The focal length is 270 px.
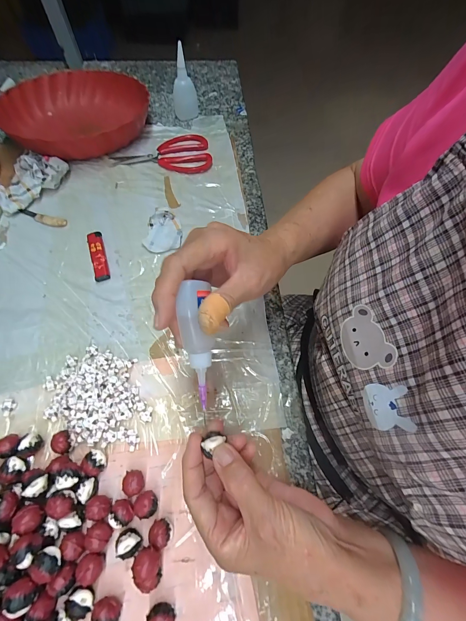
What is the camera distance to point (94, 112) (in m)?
0.562

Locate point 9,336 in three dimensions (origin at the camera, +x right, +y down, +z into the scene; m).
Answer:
(-0.254, 0.029, 0.312)

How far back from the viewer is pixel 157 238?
0.366 metres

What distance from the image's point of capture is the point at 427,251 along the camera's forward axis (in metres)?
0.189

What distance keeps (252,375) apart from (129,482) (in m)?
0.149

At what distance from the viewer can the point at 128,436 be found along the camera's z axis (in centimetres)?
26.4

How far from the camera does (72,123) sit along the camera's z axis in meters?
0.537

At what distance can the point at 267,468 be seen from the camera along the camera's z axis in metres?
0.262

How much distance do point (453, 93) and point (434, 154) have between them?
0.038 metres

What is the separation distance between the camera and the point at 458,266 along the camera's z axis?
0.563ft

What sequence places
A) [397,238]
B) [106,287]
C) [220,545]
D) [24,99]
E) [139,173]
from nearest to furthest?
[220,545], [397,238], [106,287], [139,173], [24,99]

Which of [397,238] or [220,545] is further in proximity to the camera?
[397,238]

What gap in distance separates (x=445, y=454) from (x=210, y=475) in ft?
0.540

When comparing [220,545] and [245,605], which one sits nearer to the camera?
[220,545]

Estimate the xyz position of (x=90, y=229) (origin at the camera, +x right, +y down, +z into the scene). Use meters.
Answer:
(-0.201, -0.114, 0.386)

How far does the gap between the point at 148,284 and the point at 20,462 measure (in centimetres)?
21.6

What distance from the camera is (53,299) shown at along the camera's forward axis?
340 mm

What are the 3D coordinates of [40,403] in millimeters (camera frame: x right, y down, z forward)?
(-198, 95, 283)

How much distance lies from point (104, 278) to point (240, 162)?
31.0 cm

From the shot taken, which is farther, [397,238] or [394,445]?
[397,238]

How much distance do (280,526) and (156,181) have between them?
458 mm

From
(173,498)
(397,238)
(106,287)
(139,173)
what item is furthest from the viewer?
(139,173)

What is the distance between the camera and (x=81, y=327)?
323mm
